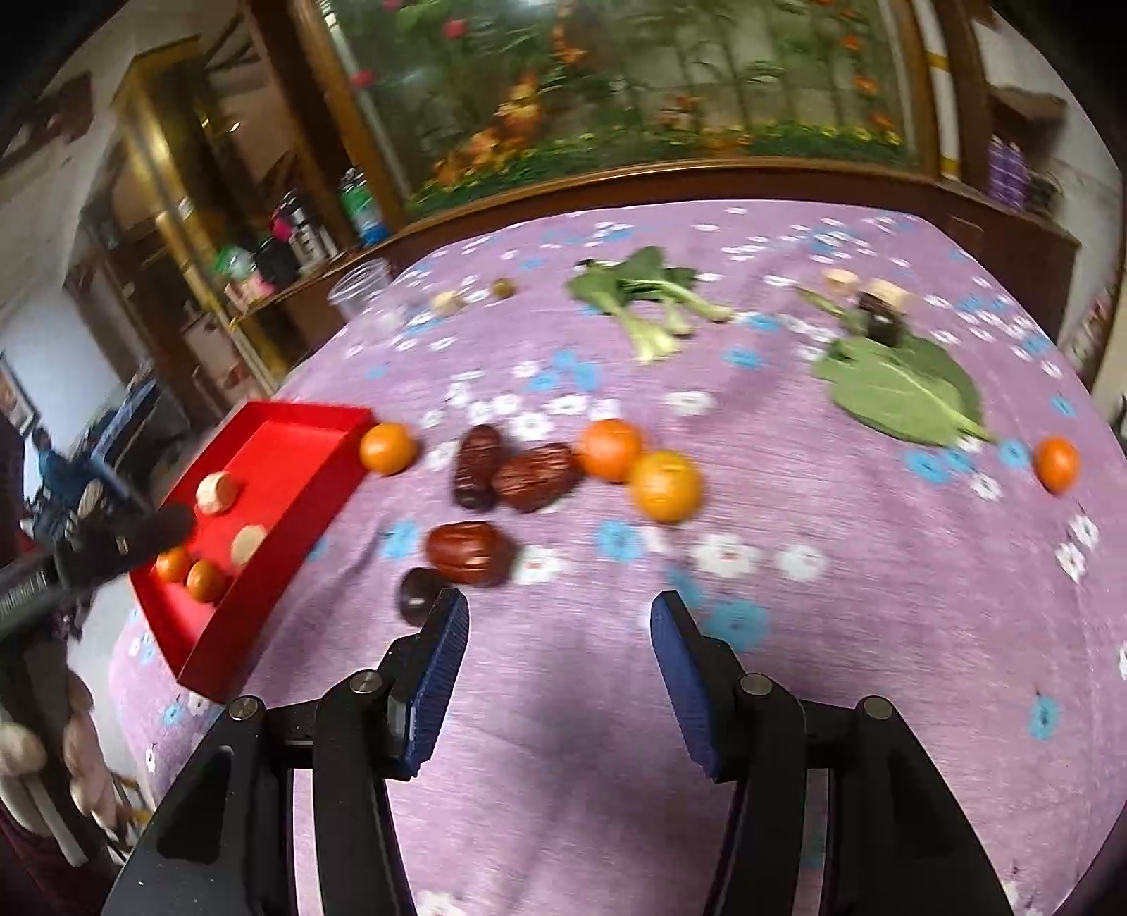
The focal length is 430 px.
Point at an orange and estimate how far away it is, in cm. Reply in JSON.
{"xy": [667, 487], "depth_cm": 17.9}
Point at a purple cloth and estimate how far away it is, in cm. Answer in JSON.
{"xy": [858, 561], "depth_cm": 15.1}
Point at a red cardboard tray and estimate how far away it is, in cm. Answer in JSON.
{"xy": [295, 456], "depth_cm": 33.2}
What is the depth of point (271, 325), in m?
1.741
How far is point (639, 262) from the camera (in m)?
0.349
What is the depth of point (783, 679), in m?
0.133
